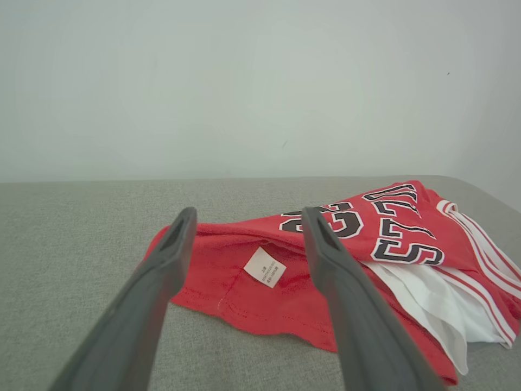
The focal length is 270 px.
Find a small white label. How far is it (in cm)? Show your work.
Position in the image: (265, 267)
Edges: (251, 258), (279, 279)
Size in pixels = √((279 − 251)² + (279 − 258)²) = 35 px
True size ≈ 2.9 cm
Depth = focal length × true size / size in pixels = 270 × 2.9 / 35 = 22.4 cm
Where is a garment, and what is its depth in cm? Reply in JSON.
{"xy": [419, 227], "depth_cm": 25.1}
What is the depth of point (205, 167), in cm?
55.3
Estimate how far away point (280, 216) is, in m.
0.287
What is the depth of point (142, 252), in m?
0.243
